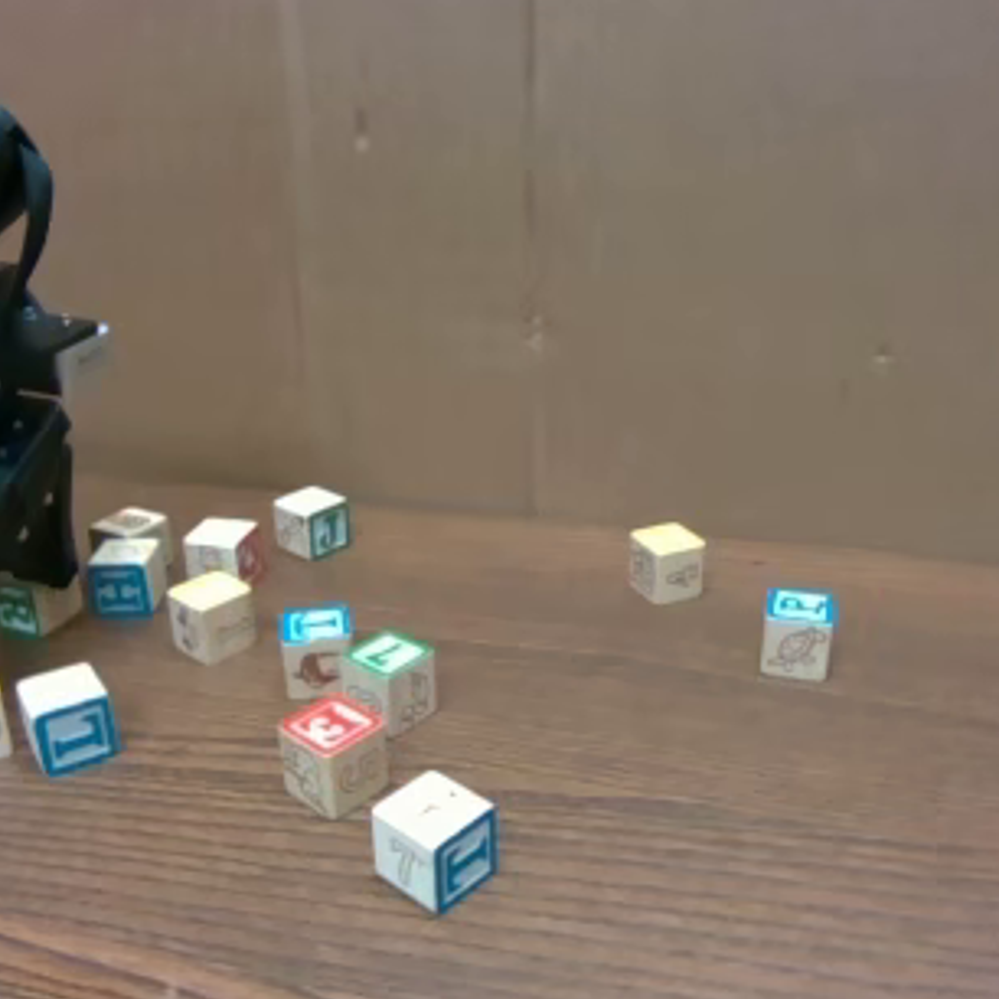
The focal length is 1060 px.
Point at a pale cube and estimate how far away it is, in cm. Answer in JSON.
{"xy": [334, 742], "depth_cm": 39.2}
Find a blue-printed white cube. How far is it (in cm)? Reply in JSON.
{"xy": [435, 824], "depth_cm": 35.0}
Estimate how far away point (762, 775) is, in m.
0.419
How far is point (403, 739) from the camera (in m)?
0.445
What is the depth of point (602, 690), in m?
0.478
